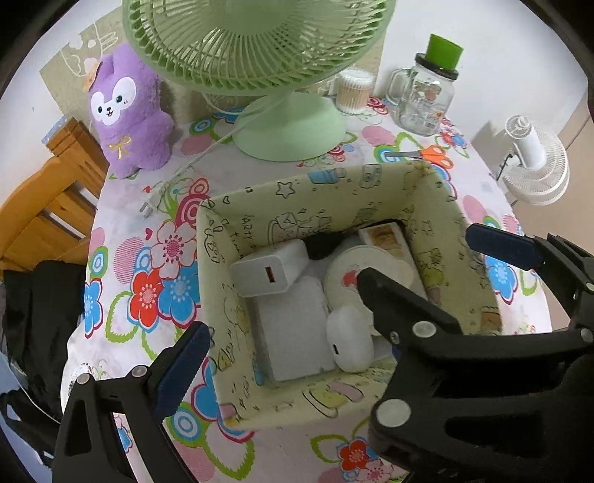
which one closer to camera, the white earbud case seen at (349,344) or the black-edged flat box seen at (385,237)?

the white earbud case

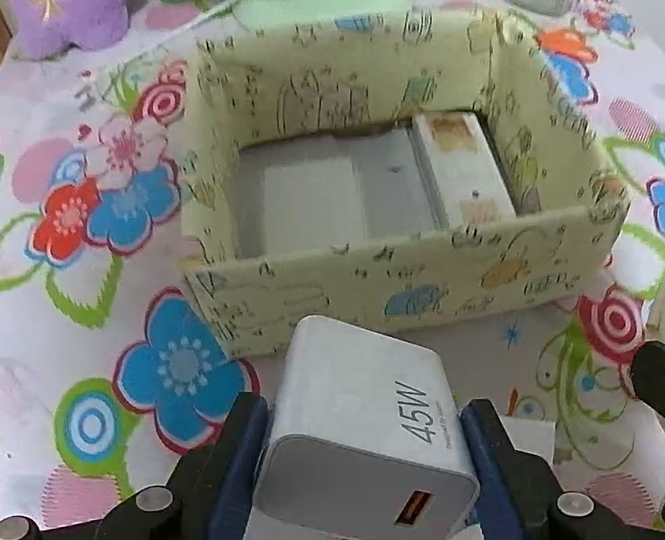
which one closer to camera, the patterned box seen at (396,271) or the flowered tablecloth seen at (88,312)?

the patterned box

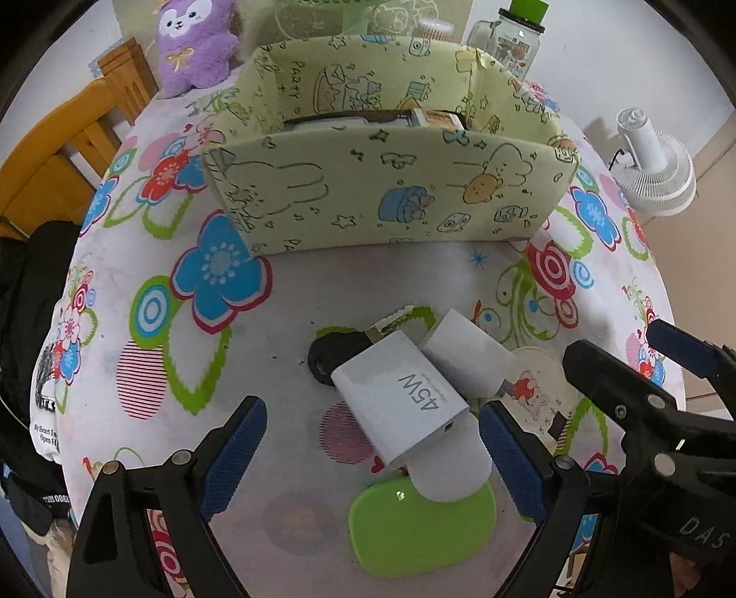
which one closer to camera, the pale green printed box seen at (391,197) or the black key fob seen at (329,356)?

the pale green printed box

